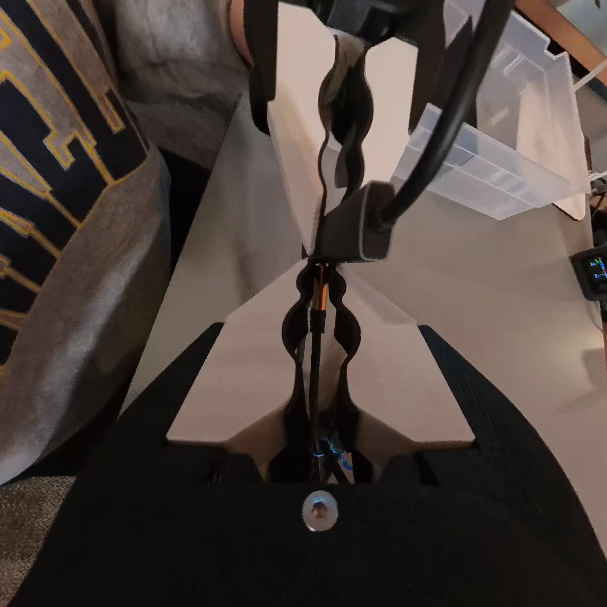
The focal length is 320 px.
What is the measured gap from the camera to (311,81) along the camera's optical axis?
129 mm

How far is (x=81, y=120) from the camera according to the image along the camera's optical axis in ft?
0.603

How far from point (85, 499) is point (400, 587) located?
0.054m

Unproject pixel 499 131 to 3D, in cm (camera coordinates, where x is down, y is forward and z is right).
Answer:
(-25.9, 44.3, 29.5)

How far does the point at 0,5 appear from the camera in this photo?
5.36 inches

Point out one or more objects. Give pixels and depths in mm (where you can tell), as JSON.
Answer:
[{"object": "thick cable", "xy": [460, 87]}, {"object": "clear plastic bin", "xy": [517, 144]}, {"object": "hub", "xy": [354, 229], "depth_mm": 92}, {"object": "orange-collared usb-c plug", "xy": [319, 292], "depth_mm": 138}, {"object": "pale tabletop", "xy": [456, 323], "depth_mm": 348}]

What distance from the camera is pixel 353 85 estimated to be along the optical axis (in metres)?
0.141

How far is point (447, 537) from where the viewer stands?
47mm

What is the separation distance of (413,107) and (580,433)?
463mm

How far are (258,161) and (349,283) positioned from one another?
233 mm

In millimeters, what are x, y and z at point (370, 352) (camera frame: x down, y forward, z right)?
(13, 86, 19)

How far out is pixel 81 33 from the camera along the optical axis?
0.571 ft

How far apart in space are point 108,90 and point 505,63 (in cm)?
47.1

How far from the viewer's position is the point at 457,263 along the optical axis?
0.368 meters

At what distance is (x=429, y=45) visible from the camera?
13.8cm

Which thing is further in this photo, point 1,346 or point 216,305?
point 216,305

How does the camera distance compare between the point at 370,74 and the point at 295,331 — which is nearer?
the point at 295,331

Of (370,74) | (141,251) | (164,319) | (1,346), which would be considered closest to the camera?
(370,74)
